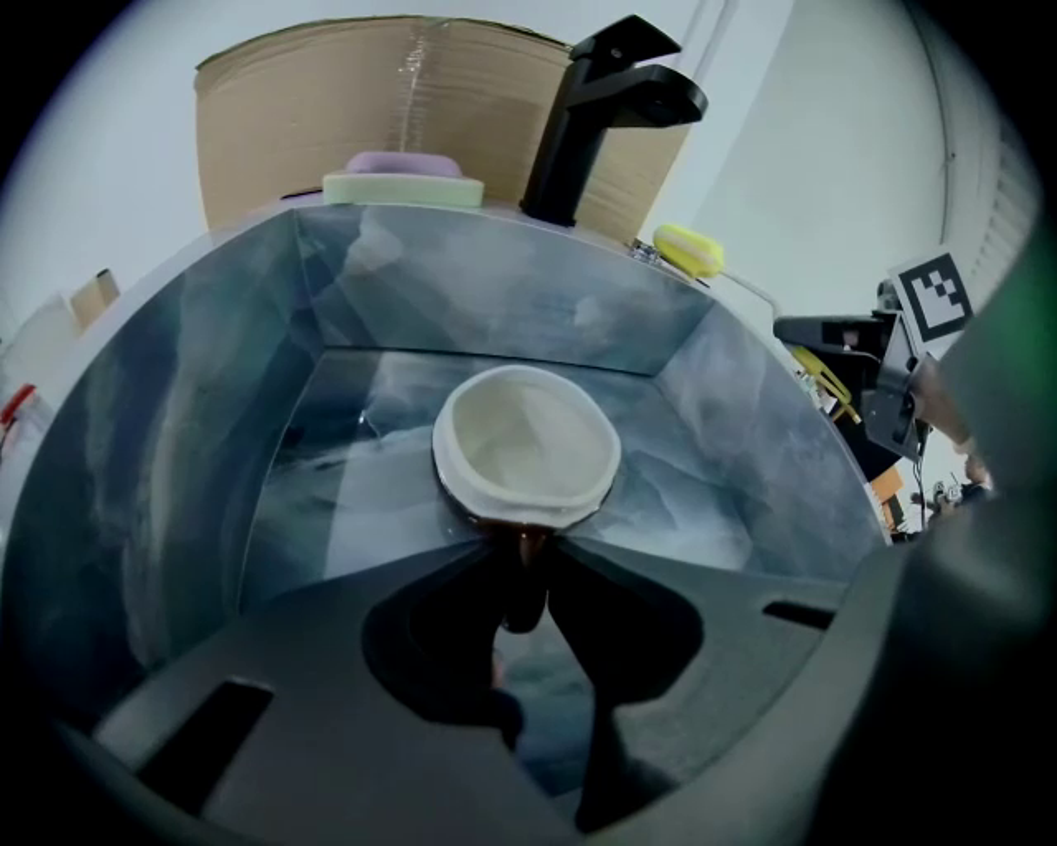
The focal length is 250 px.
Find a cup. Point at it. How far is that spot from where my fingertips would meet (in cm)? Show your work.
Where the fingertips would meet: at (544, 534), depth ≈ 11.0 cm
Cup: at (526, 438), depth ≈ 16.1 cm
Forward = object depth - fingertip depth = 16.1 - 11.0 = 5.1 cm
Right of the fingertips ≈ -0.9 cm
Down from the fingertips ≈ -4.1 cm
Straight-line distance = √(forward² + right² + down²) = √(5.1² + (-0.9)² + (-4.1)²) = 6.6 cm
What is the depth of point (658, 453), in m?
0.232
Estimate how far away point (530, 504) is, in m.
0.101
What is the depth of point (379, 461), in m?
0.155
